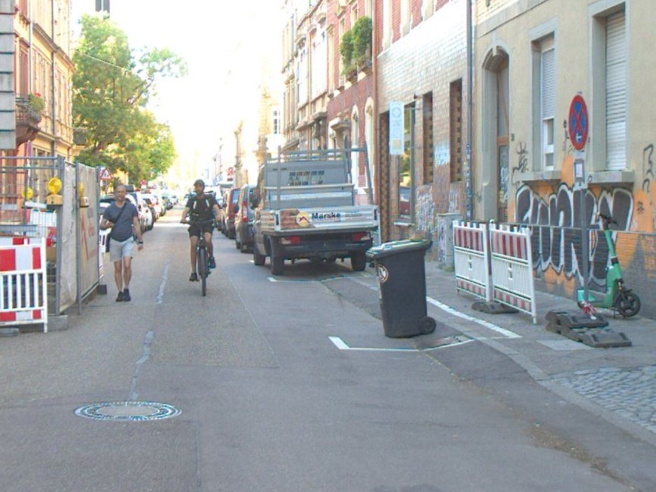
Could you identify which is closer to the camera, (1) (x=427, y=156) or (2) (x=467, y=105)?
(2) (x=467, y=105)

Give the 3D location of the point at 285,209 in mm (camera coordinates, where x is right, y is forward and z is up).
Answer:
(-844, 24020, 679)

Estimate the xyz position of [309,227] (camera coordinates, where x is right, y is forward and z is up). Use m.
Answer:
(-0.38, 24.09, 0.36)

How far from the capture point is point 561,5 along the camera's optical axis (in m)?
18.3

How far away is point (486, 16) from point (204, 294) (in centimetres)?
779

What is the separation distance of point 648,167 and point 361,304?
5.27 metres

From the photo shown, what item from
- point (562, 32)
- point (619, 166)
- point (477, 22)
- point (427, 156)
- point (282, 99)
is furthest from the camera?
point (282, 99)

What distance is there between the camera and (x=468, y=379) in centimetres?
1123

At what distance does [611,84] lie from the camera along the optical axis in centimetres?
1672

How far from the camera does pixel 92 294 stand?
18615 millimetres

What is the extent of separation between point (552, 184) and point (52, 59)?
42.8 meters

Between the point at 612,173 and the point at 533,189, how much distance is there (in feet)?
13.7

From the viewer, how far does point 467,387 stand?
1077 cm

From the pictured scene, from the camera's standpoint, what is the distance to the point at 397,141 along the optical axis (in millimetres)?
29170

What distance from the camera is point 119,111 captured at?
7841 cm

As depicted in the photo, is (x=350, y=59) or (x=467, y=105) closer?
(x=467, y=105)

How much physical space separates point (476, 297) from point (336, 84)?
28.1 meters

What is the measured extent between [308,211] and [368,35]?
539 inches

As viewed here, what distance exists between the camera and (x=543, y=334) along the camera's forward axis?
43.8 feet

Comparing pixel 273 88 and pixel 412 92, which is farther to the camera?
pixel 273 88

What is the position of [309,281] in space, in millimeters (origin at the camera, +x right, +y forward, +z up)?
(-366, 23480, -648)

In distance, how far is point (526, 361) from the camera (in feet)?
38.0

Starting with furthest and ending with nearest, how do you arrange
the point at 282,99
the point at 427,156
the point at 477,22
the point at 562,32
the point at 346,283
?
the point at 282,99, the point at 427,156, the point at 477,22, the point at 346,283, the point at 562,32
